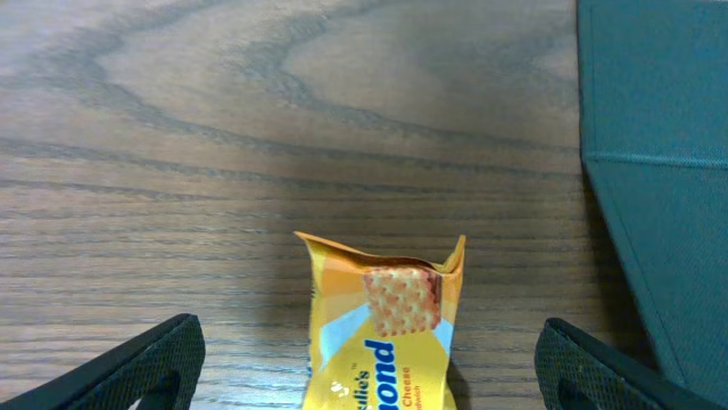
1. How far apart are the jaw tips and the yellow-and-red packet? Measure in cm. Tell me briefly.
The yellow-and-red packet lies roughly 2.2 cm from the fingertips.
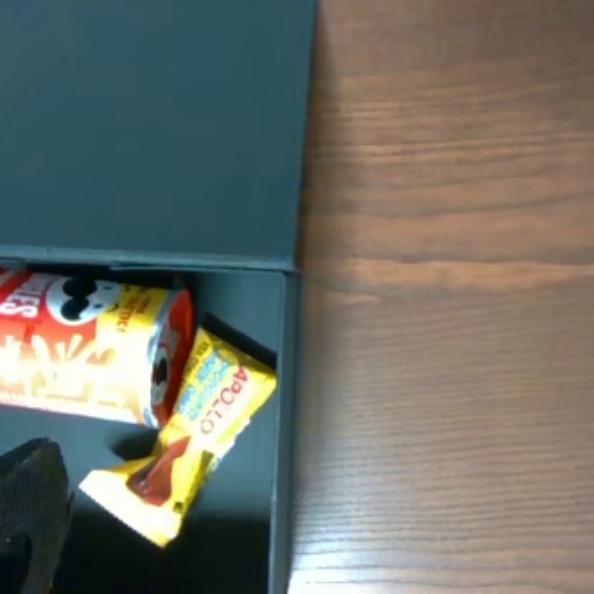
2. How far apart are the jaw tips and the yellow snack packet at (142, 489)? Measure in cm. Tell me briefly.
The yellow snack packet at (142, 489) lies roughly 24.2 cm from the fingertips.
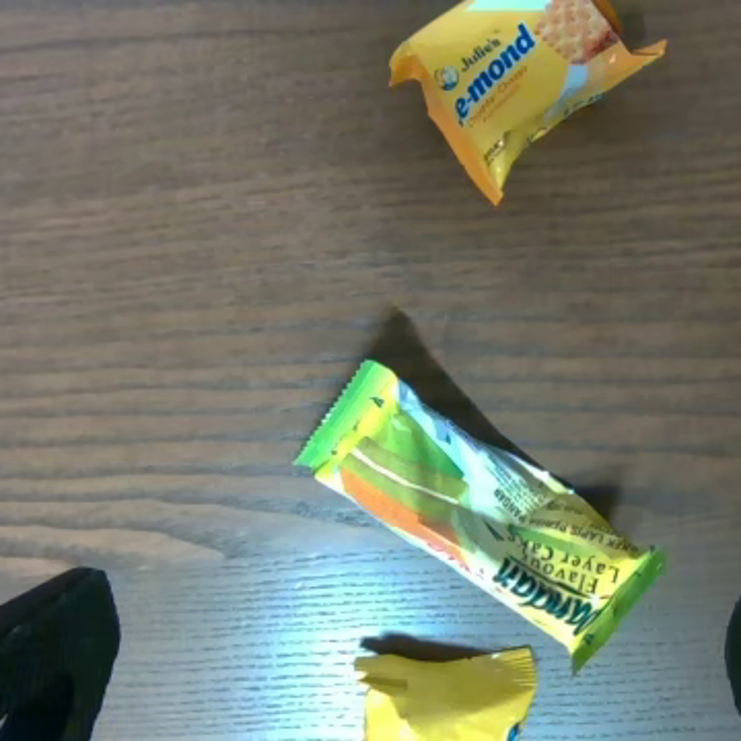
3. How far apart are the jaw tips and the yellow packet at (437, 700)? Measure in cm. Tell me briefly.
The yellow packet at (437, 700) lies roughly 15.5 cm from the fingertips.
